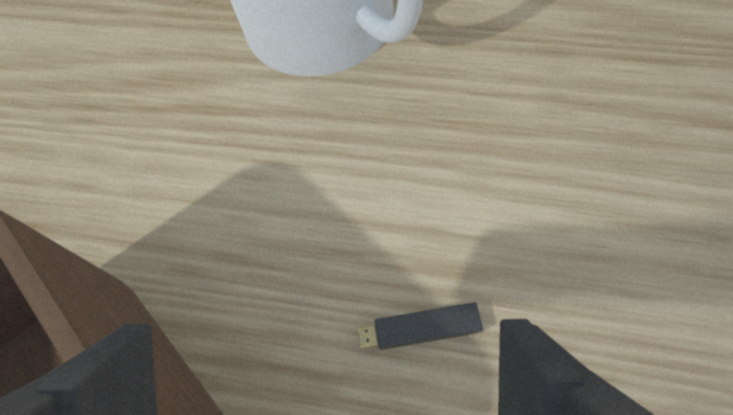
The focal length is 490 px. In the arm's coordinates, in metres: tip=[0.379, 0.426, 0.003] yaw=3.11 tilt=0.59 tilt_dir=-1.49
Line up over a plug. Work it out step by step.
Plug: at (422, 327)
Going straight down, the gripper lands at: (362, 403)
Error right in the picture ≈ 0.024 m
Error up in the picture ≈ 0.027 m
Picture right, in the arm's axes = (cos(yaw), sin(yaw)) = (cos(3.11), sin(3.11)) = (-1.000, 0.032)
Picture up, in the arm's axes = (-sin(yaw), cos(yaw)) = (-0.032, -1.000)
Move = error right * picture right + error up * picture up = 0.024 * (-1.000, 0.032) + 0.027 * (-0.032, -1.000) = (-0.025, -0.026) m
Goal = tip + move = (0.379, 0.426) + (-0.025, -0.026) = (0.354, 0.400) m
Distance to move = sqrt((-0.025)^2 + (-0.026)^2) = 0.036 m
Lined up before the move (within 0.02 m)? 0.036 >= 0.02, so no
